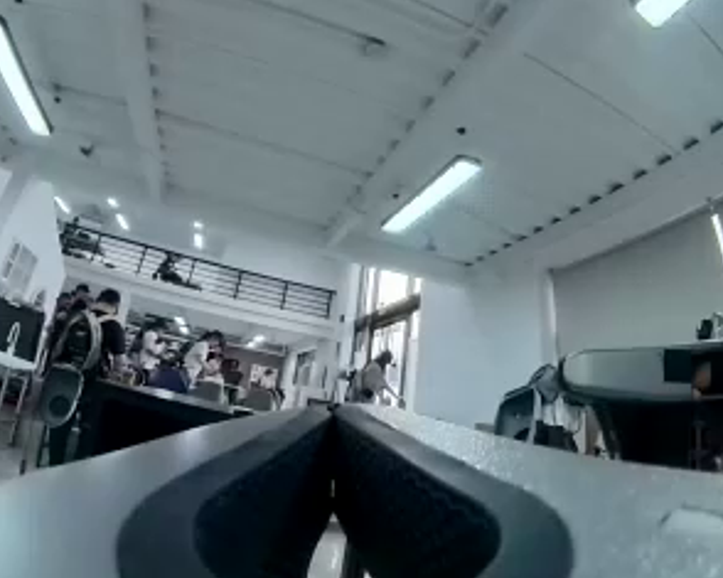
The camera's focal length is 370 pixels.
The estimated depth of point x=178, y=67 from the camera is 1.97 metres.
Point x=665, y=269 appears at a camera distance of 2.69 metres.
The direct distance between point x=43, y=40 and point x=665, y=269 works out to 5.15 metres.
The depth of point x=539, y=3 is 1.28 metres.
